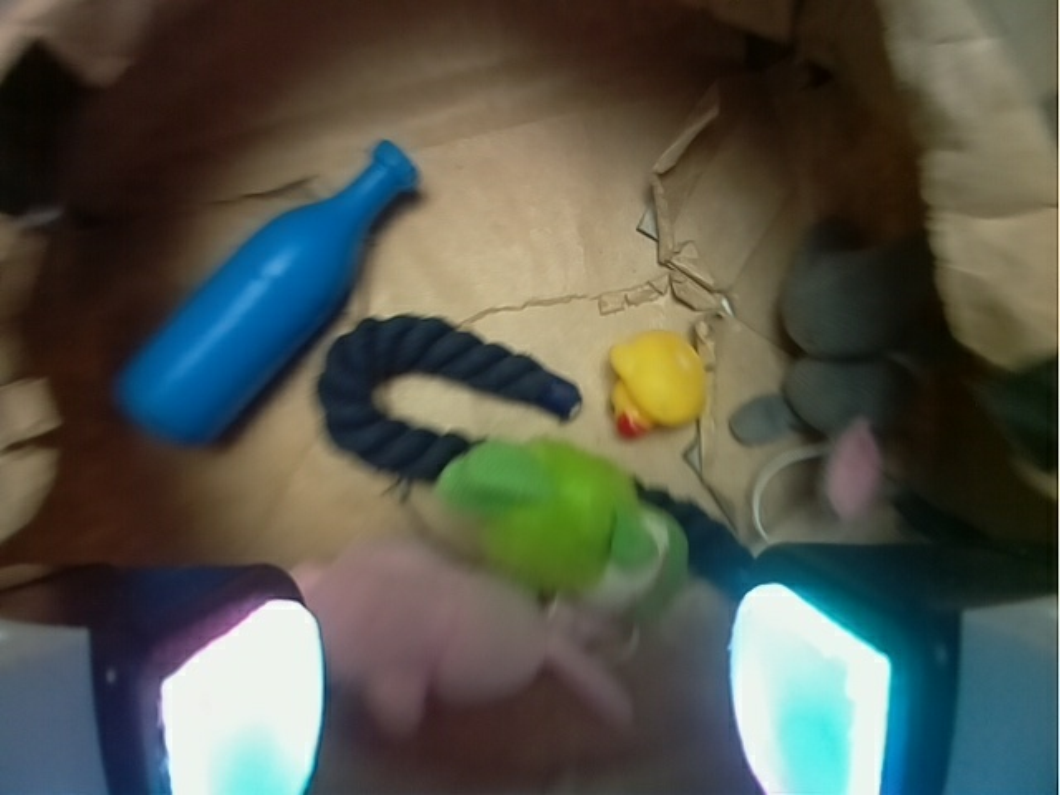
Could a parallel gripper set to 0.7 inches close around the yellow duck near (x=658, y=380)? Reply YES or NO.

NO

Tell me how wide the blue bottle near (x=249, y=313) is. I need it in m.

0.034

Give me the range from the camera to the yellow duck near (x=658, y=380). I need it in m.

0.171

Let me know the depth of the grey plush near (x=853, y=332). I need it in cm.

15.3

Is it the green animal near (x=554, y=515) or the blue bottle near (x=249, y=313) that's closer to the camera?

green animal

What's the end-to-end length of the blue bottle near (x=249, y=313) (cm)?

11.9

